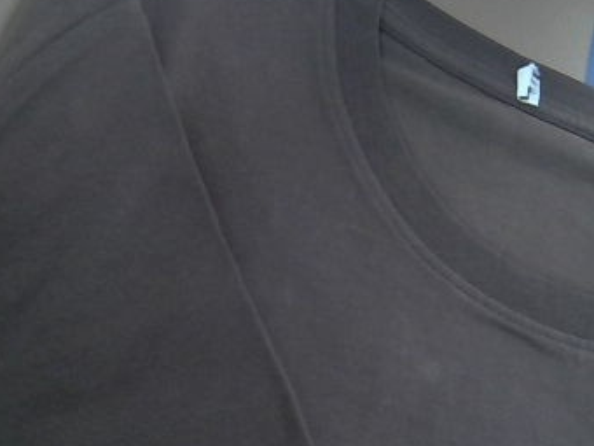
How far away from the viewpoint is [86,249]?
0.751 feet

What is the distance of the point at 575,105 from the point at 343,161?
0.330 ft

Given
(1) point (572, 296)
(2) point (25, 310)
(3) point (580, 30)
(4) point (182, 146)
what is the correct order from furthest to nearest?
(3) point (580, 30) → (1) point (572, 296) → (4) point (182, 146) → (2) point (25, 310)

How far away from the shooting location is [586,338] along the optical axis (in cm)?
27.7

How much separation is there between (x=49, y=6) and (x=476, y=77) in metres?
0.149

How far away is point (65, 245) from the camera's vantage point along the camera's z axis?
22.7 cm

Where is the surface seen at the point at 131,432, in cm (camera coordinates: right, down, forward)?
(-4.5, 5.7, 21.5)

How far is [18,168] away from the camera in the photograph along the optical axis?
9.06 inches

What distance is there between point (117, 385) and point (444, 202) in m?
0.125

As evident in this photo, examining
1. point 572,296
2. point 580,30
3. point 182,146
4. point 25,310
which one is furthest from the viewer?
point 580,30

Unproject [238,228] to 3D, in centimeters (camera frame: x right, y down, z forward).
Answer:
(-1.8, 0.2, 24.7)

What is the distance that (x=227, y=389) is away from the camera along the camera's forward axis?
0.229 metres

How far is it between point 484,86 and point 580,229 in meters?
0.061

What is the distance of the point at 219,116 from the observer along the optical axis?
0.258 meters

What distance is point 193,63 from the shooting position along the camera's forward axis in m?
0.261

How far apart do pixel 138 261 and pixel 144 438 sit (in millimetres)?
50

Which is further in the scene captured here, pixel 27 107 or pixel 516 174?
pixel 516 174

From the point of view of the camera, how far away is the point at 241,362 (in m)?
0.233

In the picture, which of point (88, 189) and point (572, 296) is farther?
point (572, 296)

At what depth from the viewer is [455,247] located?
0.889ft

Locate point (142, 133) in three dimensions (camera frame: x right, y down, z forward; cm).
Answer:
(-4.7, -2.7, 24.7)

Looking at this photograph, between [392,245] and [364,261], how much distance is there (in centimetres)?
1.2

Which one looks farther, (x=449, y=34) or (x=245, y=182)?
(x=449, y=34)
